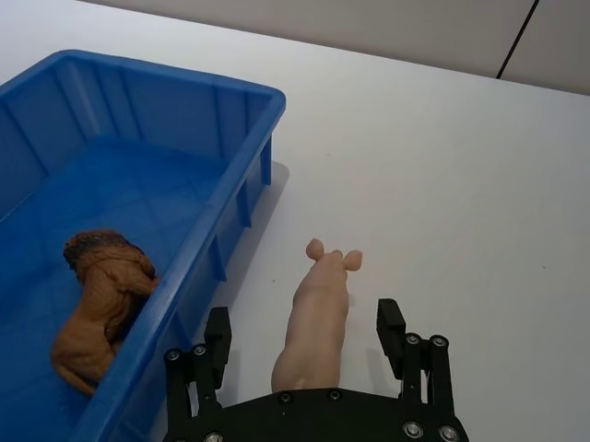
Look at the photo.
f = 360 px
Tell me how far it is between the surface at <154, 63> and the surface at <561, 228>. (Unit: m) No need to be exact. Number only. 0.34
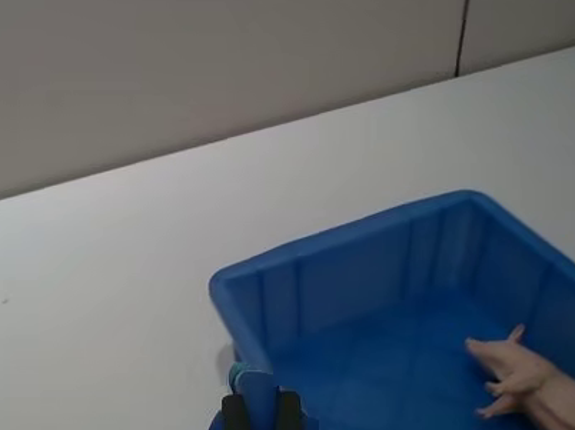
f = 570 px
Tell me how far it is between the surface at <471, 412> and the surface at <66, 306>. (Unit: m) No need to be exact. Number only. 0.26
